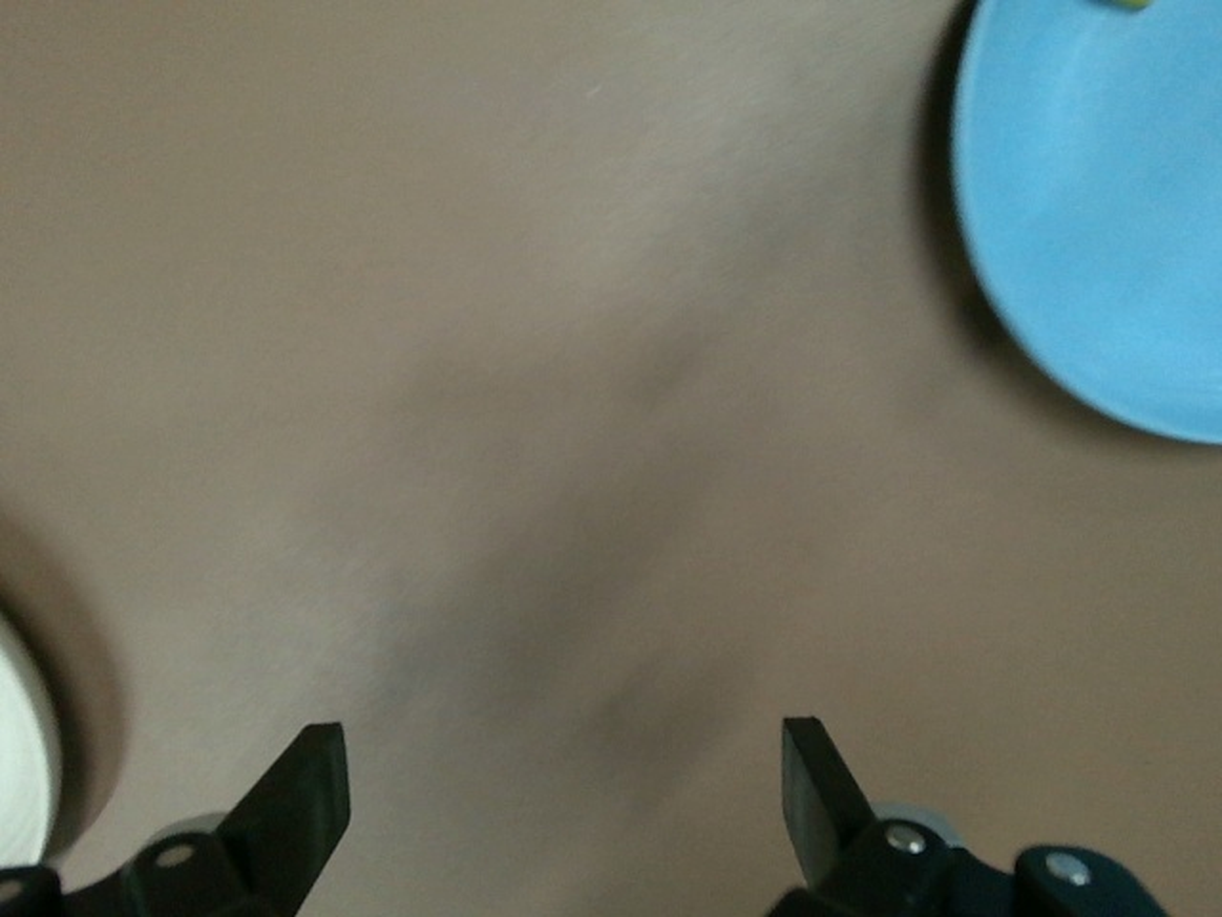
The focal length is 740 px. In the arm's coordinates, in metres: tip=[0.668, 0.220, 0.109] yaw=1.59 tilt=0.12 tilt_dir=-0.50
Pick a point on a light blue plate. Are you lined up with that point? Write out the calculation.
Light blue plate: at (1089, 104)
Where the gripper would land: (600, 557)
Offset right in the image ~ 0.156 m
Offset up in the image ~ 0.151 m
Image right, in the arm's axes = (cos(yaw), sin(yaw)) = (cos(1.59), sin(1.59)) = (-0.019, 1.000)
Image up, in the arm's axes = (-sin(yaw), cos(yaw)) = (-1.000, -0.019)
Move = offset right * image right + offset up * image up = 0.156 * (-0.019, 1.000) + 0.151 * (-1.000, -0.019) = (-0.154, 0.153) m
New position = tip + move = (0.668, 0.220) + (-0.154, 0.153) = (0.514, 0.373) m
Distance to move = sqrt((-0.154)**2 + 0.153**2) = 0.217 m
Lined up (within 0.02 m)? 0.217 >= 0.02, so no
